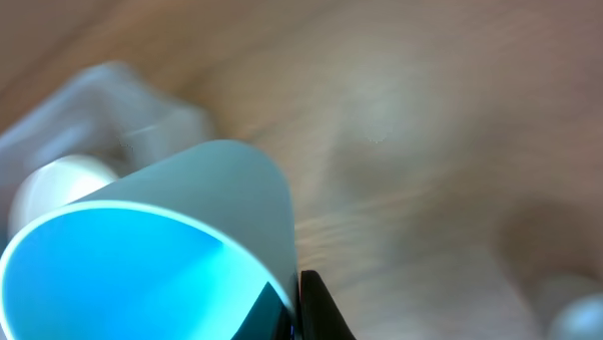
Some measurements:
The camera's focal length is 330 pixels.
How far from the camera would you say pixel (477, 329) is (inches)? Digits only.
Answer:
12.6
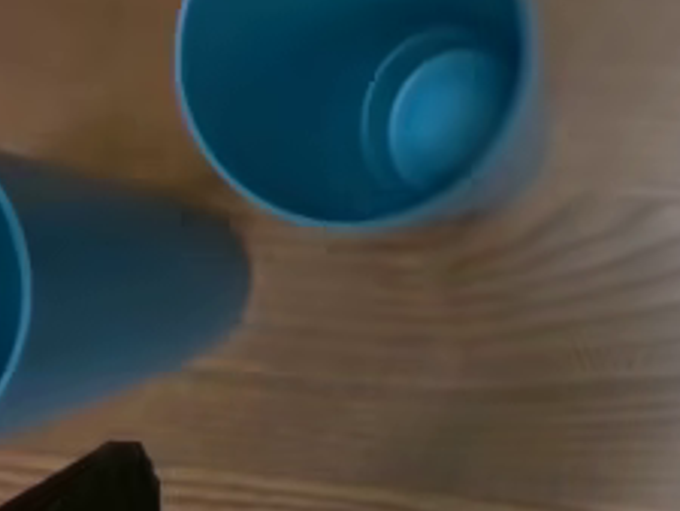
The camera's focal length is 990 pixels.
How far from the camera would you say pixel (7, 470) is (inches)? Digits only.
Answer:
18.1
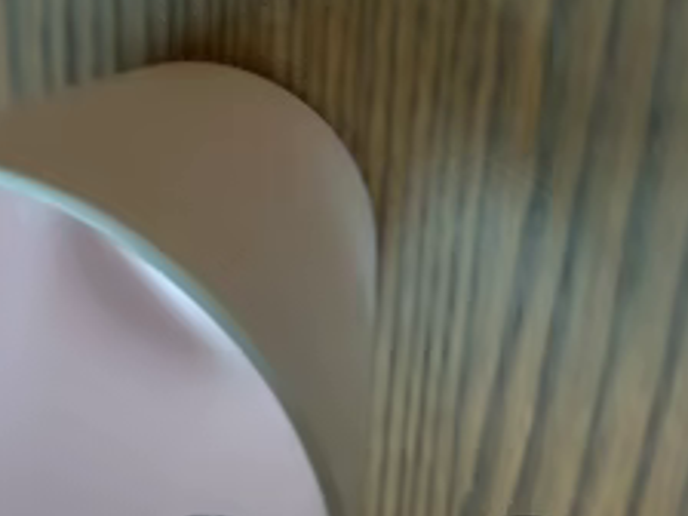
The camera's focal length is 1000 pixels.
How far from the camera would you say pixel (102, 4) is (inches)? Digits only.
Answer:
6.3
